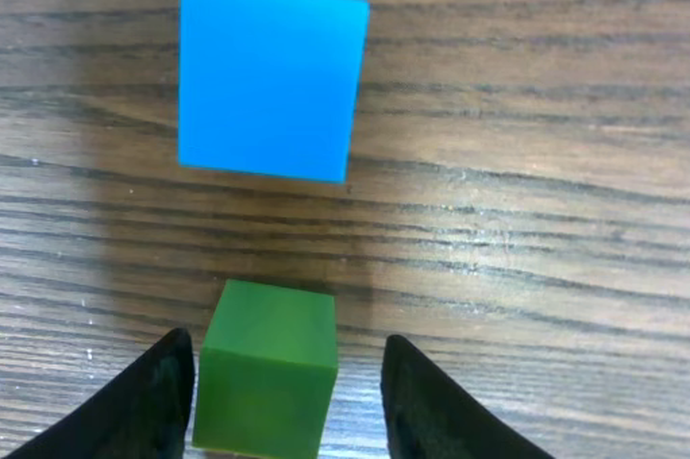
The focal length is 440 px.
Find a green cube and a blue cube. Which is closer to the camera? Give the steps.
Green cube: pixel (269, 346), depth ≈ 8.3 cm
Blue cube: pixel (273, 42), depth ≈ 6.2 cm
Compare the depths: 6.2 < 8.3
Closer: blue cube
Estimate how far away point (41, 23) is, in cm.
8.7
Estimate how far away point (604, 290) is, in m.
0.100
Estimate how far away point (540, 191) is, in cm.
9.3
